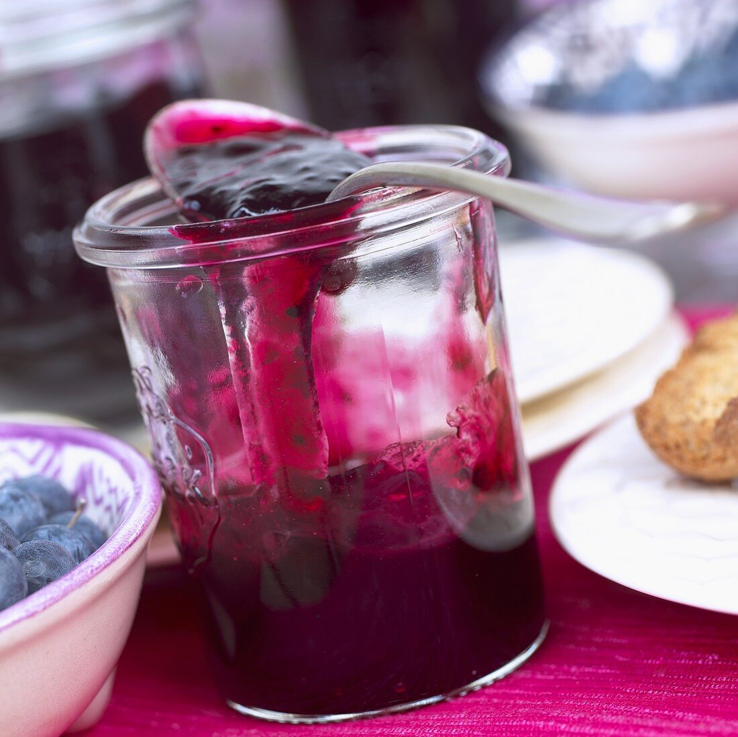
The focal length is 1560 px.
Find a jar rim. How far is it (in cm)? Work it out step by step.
Pixel: (283, 229)
Opposite edges: (80, 252), (508, 157)
Apparent size = √((508 − 80)² + (252 − 157)²) = 438 px
Real size ≈ 8.9 cm
Distance from the camera = focal length × real size / apparent size = 1560 × 8.9 / 438 = 31.7 cm
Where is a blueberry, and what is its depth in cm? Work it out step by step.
Pixel: (64, 539)
Opposite edges: (29, 530), (95, 550)
Apparent size = √((95 − 29)² + (550 − 530)²) = 69 px
Real size ≈ 1.5 cm
Distance from the camera = focal length × real size / apparent size = 1560 × 1.5 / 69 = 33.9 cm
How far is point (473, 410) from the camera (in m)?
0.333
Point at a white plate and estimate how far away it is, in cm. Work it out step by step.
Pixel: (575, 309)
Opposite edges: (510, 337), (663, 273)
Apparent size = √((663 − 510)² + (337 − 273)²) = 166 px
Real size ≈ 5.2 cm
Distance from the camera = focal length × real size / apparent size = 1560 × 5.2 / 166 = 48.9 cm
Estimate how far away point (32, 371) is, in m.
0.497
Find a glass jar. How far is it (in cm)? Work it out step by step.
Pixel: (337, 436)
Opposite edges: (283, 214), (398, 706)
Apparent size = √((398 − 283)² + (706 − 214)²) = 505 px
Real size ≈ 10.5 cm
Distance from the camera = focal length × real size / apparent size = 1560 × 10.5 / 505 = 32.4 cm
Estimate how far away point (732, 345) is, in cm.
37.3
